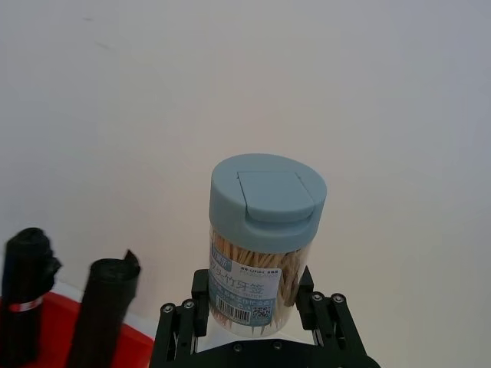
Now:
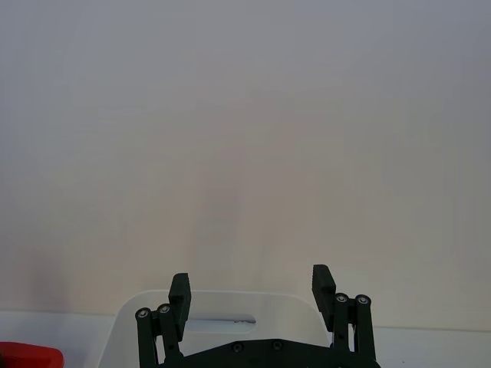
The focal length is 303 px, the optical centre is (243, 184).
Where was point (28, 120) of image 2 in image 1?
[190, 160]
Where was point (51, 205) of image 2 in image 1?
[173, 224]
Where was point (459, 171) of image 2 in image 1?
out of view
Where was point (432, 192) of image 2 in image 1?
out of view
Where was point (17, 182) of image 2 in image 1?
[158, 200]
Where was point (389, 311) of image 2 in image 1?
out of view
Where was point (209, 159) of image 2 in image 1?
hidden
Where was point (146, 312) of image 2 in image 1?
on the gripper
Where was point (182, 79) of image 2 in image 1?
[310, 162]
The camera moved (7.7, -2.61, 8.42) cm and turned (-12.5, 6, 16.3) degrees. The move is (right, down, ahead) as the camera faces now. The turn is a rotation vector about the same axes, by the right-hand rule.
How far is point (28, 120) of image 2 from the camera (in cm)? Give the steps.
In image 1: (190, 160)
Lens distortion: small
Without the rotation = (190, 160) rotated by (12.5, -6, -16.3) degrees = (140, 112)
Shift in x = 140 - 28 = 112 px
Pixels from centre = 140 - 243 = -103 px
Depth = (focal length · move right - pixels from centre · move ahead) / shift = (303 · 7.7 - (-103) · 8.42) / 112 = (2333.1 - (-867.26)) / 112 = 3200.36 / 112 = 28.6 cm
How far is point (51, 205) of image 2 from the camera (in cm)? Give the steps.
In image 1: (173, 224)
Lens distortion: small
Without the rotation = (173, 224) rotated by (12.5, -6, -16.3) degrees = (145, 182)
Shift in x = 145 - 51 = 94 px
Pixels from centre = 145 - 243 = -98 px
Depth = (focal length · move right - pixels from centre · move ahead) / shift = (303 · 7.7 - (-98) · 8.42) / 94 = (2333.1 - (-825.16)) / 94 = 3158.26 / 94 = 33.6 cm
